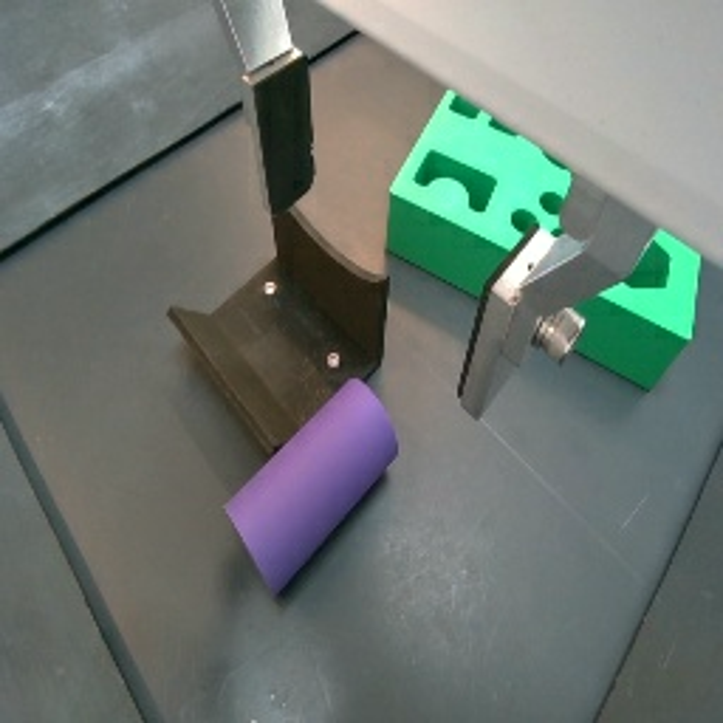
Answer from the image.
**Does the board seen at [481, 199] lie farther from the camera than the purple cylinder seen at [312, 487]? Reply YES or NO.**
YES.

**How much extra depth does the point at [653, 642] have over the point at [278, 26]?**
0.105 m.

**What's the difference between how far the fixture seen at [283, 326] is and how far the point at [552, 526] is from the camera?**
0.060 m.

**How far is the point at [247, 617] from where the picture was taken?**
0.264 m.

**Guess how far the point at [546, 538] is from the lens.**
0.286 m.

